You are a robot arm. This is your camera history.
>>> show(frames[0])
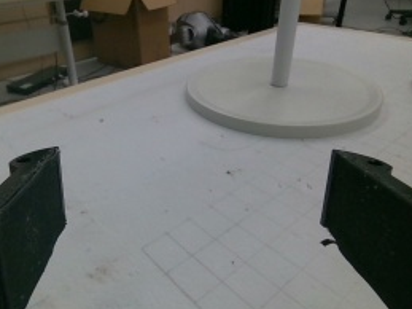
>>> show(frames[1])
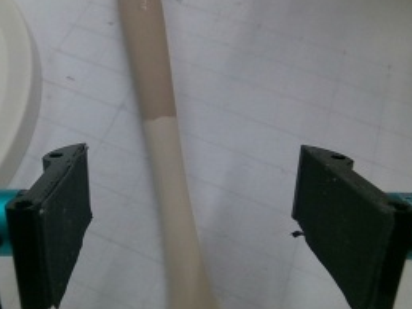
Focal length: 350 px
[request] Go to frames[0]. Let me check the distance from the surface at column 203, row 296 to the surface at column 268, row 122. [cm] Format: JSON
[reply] {"value_cm": 19}
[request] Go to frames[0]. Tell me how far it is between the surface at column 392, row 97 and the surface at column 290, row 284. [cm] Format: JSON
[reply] {"value_cm": 29}
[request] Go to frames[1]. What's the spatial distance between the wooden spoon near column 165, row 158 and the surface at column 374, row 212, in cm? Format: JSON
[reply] {"value_cm": 9}
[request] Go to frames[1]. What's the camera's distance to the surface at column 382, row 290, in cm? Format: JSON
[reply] {"value_cm": 8}
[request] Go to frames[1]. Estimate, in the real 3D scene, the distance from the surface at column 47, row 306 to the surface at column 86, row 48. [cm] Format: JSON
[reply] {"value_cm": 14}
